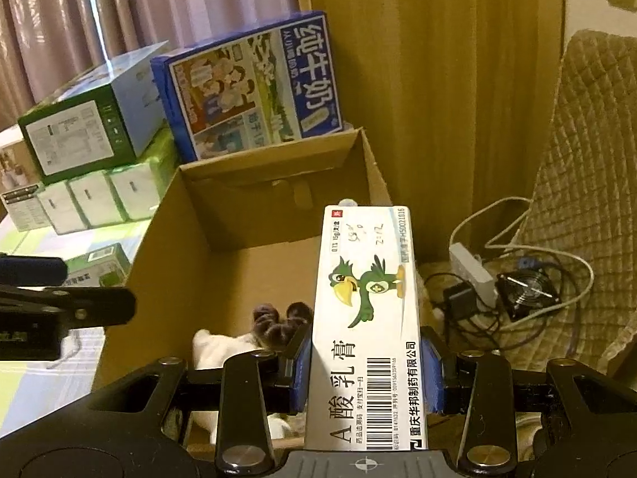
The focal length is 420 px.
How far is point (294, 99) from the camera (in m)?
0.66
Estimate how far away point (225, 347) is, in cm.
32.6
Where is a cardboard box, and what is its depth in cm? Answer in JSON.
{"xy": [256, 87], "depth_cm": 60.4}
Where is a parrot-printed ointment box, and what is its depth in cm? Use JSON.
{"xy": [365, 394], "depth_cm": 11.8}
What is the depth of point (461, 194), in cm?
95.1
